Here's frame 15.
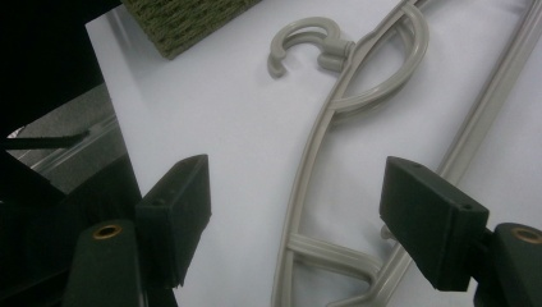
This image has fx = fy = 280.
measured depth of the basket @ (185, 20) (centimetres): 29.8
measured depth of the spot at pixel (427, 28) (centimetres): 21.3
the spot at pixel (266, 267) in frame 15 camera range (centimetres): 18.0
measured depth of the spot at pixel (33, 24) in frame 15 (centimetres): 89.6
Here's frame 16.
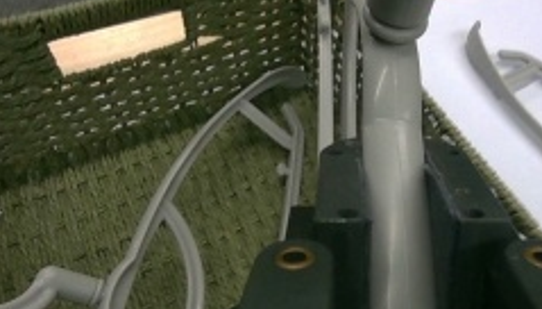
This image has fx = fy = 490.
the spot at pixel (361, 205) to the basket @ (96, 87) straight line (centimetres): 29.7
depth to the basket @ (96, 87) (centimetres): 34.3
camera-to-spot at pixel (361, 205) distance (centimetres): 8.1
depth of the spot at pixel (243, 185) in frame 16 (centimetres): 36.2
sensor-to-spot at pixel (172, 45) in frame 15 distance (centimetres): 30.8
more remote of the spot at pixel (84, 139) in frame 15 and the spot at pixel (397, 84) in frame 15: spot at pixel (84, 139) in frame 15
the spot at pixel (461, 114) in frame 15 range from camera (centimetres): 19.4
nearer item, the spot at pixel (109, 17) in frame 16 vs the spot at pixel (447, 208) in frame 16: spot at pixel (447, 208) in frame 16
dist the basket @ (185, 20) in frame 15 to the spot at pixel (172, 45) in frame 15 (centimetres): 3.1
